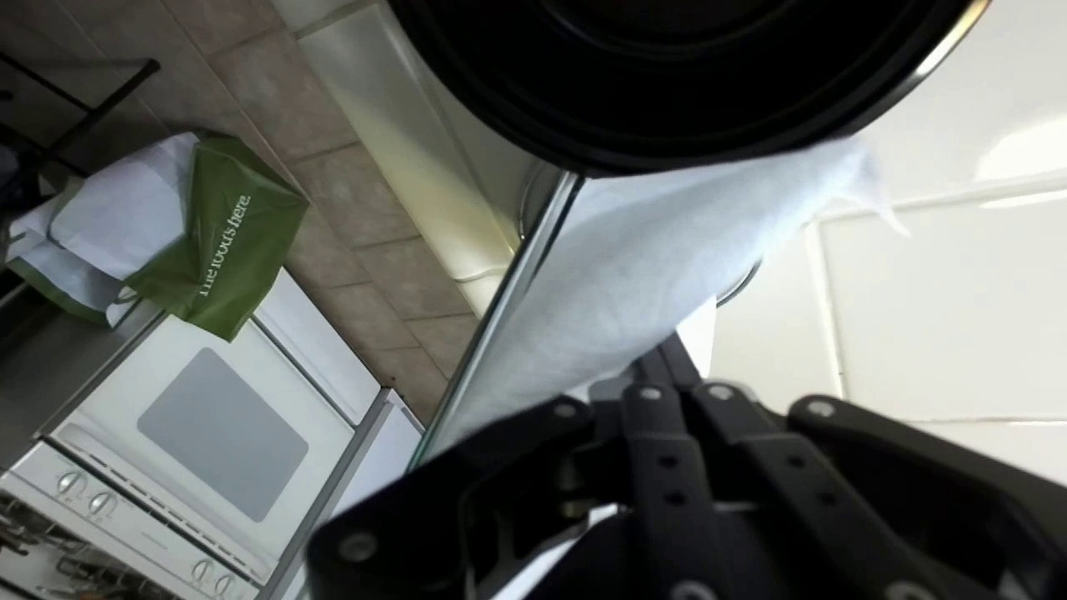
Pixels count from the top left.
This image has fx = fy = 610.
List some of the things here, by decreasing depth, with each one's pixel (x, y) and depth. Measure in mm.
1. white oven: [231, 447], 1758 mm
2. green paper bag: [243, 220], 1607 mm
3. black metal rack: [19, 192], 1406 mm
4. black round pan: [593, 87], 238 mm

